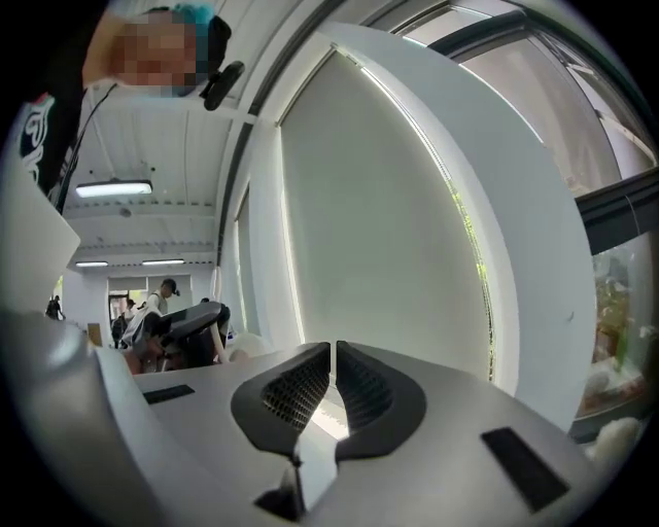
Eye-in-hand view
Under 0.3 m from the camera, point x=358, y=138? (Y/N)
N
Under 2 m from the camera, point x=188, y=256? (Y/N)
N
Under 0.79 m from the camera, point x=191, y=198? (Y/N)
N
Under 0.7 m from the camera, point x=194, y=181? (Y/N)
N
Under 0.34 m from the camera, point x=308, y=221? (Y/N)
N
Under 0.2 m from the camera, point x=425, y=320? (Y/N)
N
